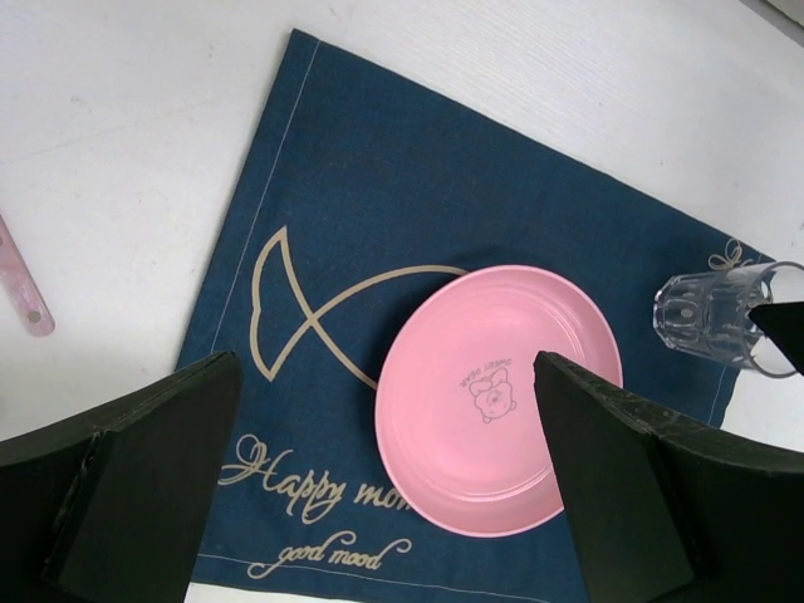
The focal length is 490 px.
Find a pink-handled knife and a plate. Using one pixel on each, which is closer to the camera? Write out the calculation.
Pink-handled knife: pixel (15, 275), depth ≈ 27.9 cm
Plate: pixel (461, 442), depth ≈ 36.8 cm
Compare the depths: 27.9 < 36.8
Closer to the camera: pink-handled knife
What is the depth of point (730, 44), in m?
0.425
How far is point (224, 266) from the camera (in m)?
0.310
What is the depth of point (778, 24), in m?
0.442
